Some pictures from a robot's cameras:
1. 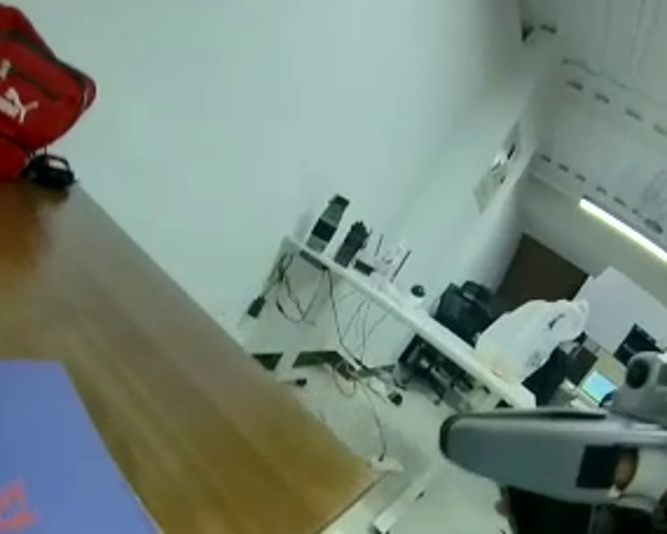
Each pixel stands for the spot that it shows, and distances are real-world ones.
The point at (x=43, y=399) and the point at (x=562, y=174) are 5050 millimetres apart.
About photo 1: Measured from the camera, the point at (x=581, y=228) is 4383 millimetres away.
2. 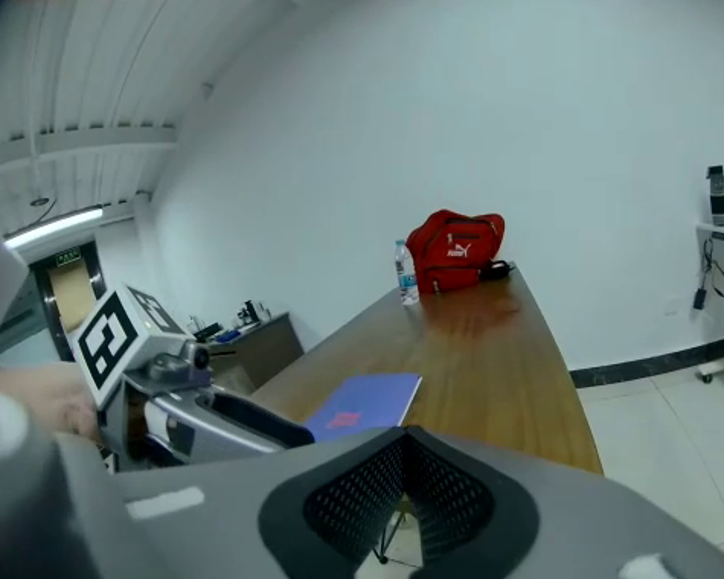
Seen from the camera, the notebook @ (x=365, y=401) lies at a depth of 312 millimetres.
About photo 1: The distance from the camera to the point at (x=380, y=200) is 1994 millimetres.
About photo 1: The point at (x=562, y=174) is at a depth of 4074 millimetres.
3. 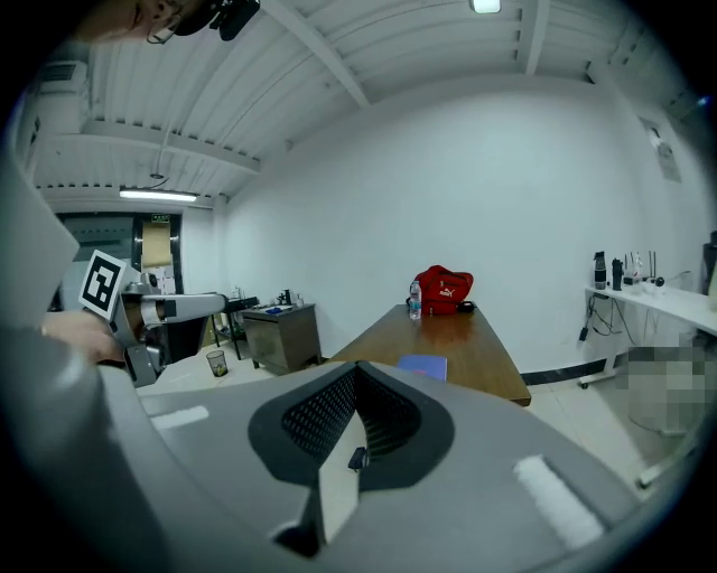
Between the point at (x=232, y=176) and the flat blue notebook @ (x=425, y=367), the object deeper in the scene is the point at (x=232, y=176).
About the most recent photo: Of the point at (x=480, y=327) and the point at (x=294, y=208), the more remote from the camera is the point at (x=294, y=208).
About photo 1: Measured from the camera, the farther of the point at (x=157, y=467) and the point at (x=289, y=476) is the point at (x=289, y=476).
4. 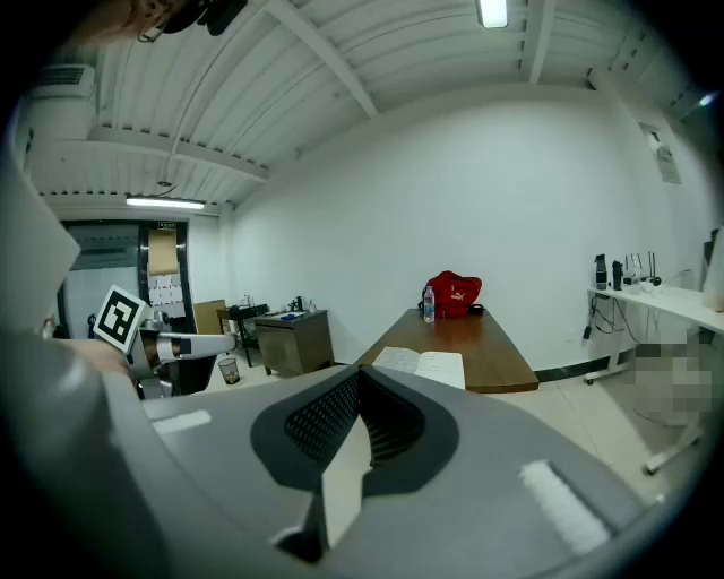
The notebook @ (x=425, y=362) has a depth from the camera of 544 millimetres.
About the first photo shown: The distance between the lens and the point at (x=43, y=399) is 159 millimetres.
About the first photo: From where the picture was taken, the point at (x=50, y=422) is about 147 millimetres away.
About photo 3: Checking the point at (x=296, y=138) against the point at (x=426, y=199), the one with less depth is the point at (x=426, y=199).
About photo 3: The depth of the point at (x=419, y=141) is 1098 millimetres.
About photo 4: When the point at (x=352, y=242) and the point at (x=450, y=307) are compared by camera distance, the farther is the point at (x=352, y=242).
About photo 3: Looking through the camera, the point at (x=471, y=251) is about 1048 millimetres away.
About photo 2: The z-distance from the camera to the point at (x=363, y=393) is 331 millimetres.
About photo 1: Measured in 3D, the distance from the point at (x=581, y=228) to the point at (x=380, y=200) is 3858 millimetres.
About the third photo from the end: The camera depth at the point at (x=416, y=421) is 238 millimetres.
